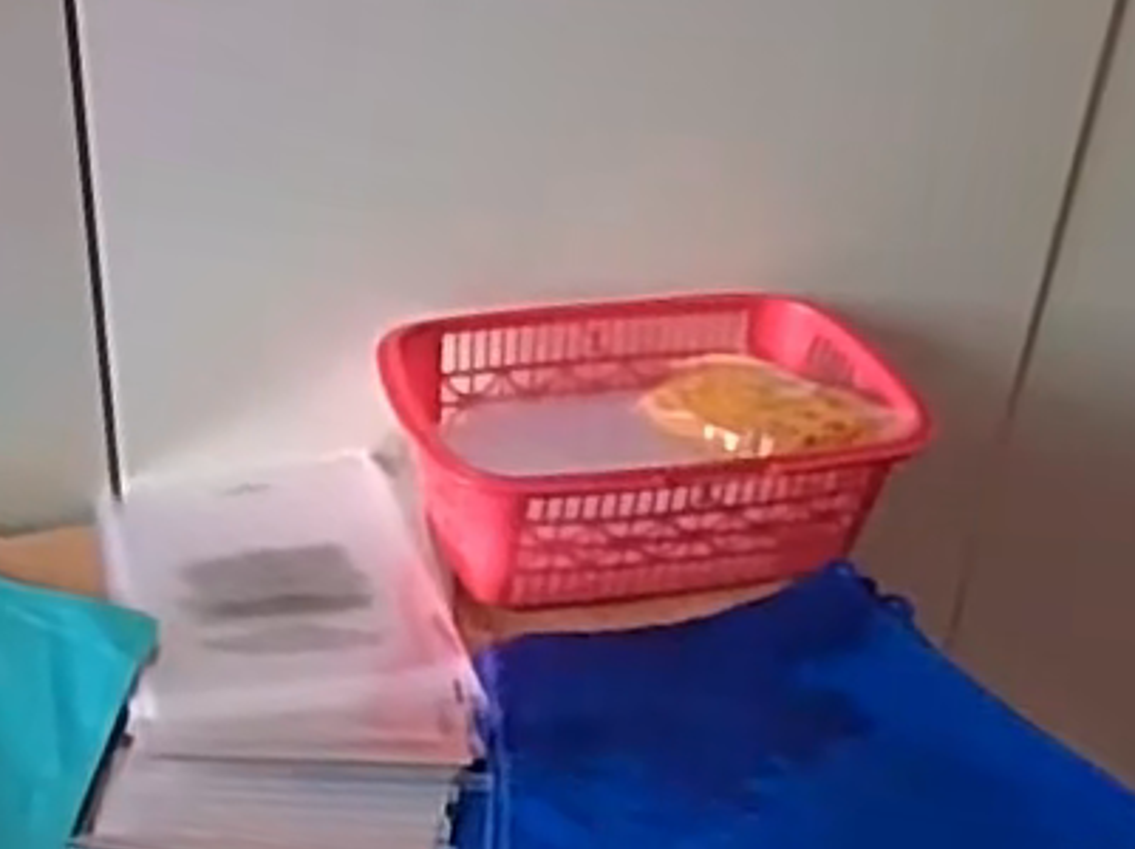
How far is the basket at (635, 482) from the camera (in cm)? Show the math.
Endpoints: (410, 469), (927, 417)
Actual span ≈ 22.5 cm
Span in pixels = sqrt((927 - 410)^2 + (469 - 417)^2) = 520 px
Focal length ≈ 1750 px
Depth = focal length * actual span / span in pixels = 1750 * 22.5 / 520 = 75.7 cm
